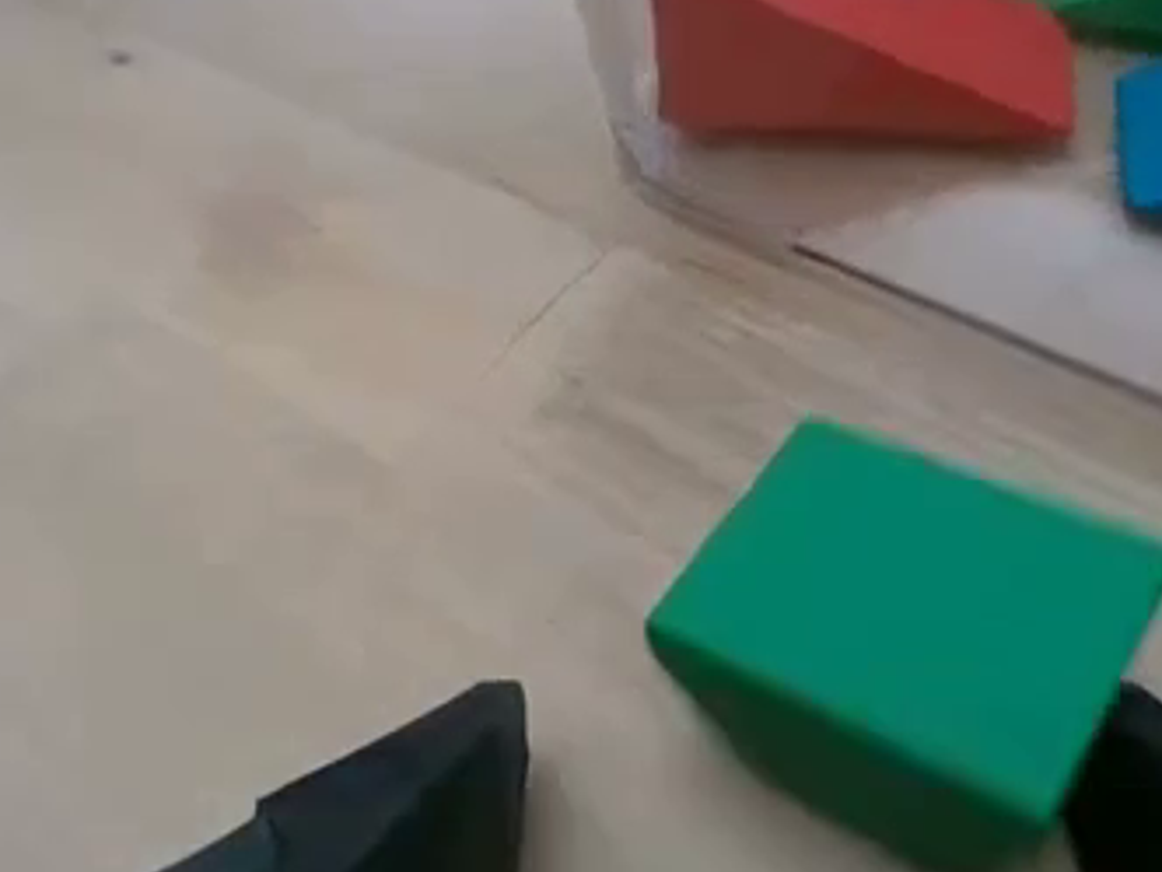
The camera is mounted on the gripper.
Q: Starting at the middle of the photo, does the path to the green block at pixel (904, 611) head towards or away from the right border?
A: Towards
Q: Is the red block at pixel (827, 36) closer to the image's right edge than to its left edge?
A: Yes
Q: Is the red block at pixel (827, 36) closest to the left or right edge of the photo?
A: Right
Q: In a re-render with exponential distance fog, which would show weaker contrast, the red block at pixel (827, 36) or the green block at pixel (904, 611)?
A: The red block
